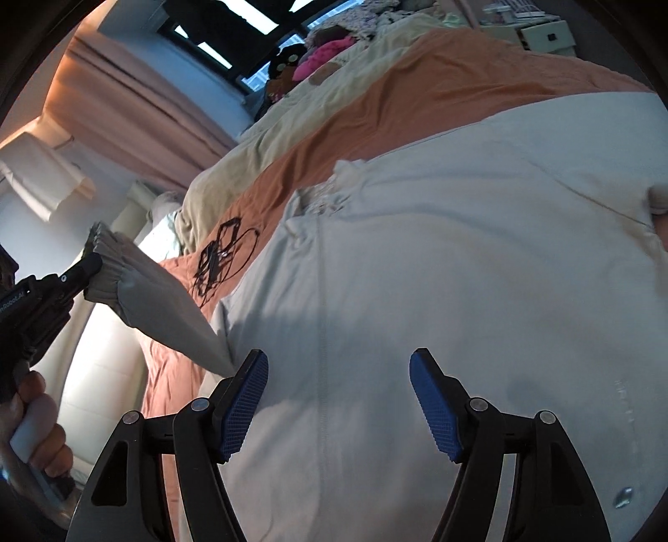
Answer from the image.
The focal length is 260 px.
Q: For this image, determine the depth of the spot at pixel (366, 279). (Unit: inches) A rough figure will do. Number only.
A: 11
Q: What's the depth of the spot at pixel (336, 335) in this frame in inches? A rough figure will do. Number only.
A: 10
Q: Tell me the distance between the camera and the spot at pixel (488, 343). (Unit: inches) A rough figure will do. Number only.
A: 6
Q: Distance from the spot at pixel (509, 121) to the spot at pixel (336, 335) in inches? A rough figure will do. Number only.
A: 15
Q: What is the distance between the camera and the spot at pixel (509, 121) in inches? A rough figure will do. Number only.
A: 10
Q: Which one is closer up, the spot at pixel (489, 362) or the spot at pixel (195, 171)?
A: spot at pixel (489, 362)
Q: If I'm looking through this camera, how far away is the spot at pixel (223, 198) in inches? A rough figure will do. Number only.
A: 37
